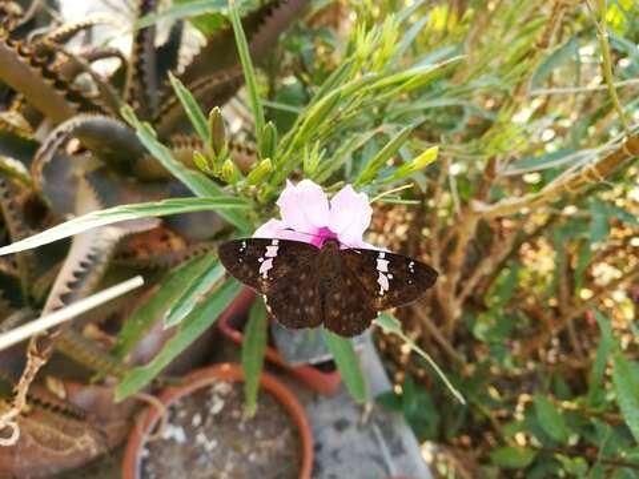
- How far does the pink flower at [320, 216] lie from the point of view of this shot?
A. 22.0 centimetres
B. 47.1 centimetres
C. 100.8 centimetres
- A
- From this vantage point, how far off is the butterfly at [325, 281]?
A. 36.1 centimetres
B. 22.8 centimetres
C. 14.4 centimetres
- B
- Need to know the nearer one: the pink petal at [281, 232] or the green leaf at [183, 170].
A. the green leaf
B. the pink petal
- B
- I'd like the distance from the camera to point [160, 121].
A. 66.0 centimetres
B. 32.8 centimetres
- B
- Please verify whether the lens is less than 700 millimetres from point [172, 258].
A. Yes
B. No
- A
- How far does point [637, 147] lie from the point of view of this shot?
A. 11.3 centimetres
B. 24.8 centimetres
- B
